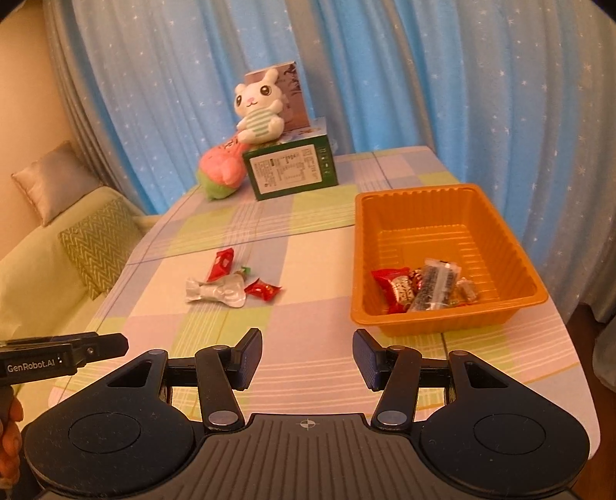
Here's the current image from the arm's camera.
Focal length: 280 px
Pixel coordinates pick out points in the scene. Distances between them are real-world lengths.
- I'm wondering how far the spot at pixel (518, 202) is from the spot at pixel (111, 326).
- About 49.1 in, straight-line.
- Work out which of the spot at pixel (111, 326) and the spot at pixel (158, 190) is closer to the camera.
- The spot at pixel (111, 326), it seems.
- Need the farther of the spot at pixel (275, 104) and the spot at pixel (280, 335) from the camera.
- Farther: the spot at pixel (275, 104)
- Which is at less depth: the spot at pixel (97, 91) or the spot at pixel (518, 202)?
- Pretty sure it's the spot at pixel (518, 202).
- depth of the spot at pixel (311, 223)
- Roughly 22.1 in from the viewpoint.
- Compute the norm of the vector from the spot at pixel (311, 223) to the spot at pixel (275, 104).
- Best guess: 12.0 in.
